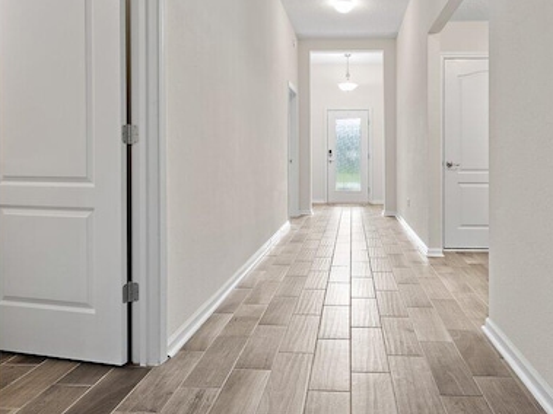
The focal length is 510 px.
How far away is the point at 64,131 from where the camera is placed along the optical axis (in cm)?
242

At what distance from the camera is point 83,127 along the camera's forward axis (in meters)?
2.39

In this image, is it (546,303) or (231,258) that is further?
(231,258)

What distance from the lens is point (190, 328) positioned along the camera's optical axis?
9.19 ft

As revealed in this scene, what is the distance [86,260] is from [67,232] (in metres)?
0.16

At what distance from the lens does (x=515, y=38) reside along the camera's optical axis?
7.18ft

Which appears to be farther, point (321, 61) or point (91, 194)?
point (321, 61)

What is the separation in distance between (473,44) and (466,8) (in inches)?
15.1

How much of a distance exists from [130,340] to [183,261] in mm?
454

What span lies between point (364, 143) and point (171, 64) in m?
8.97

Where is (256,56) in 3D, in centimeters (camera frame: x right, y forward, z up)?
(-18, 472, 141)

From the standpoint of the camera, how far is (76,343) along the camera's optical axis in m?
2.50

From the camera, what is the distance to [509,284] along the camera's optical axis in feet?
7.78

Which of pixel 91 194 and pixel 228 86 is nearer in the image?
pixel 91 194

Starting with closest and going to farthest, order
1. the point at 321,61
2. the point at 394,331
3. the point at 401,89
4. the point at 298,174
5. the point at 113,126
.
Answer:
the point at 113,126 < the point at 394,331 < the point at 401,89 < the point at 298,174 < the point at 321,61

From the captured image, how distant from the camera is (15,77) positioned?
8.13ft

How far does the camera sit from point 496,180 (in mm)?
2575

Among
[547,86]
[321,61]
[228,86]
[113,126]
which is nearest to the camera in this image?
[547,86]

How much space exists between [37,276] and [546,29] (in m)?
2.46

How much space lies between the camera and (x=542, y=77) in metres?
1.89

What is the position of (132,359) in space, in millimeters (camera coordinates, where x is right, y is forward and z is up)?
(-651, 2458, -693)

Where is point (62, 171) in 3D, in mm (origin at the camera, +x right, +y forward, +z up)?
(-974, 2447, 169)

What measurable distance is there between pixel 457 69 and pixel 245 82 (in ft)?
7.96
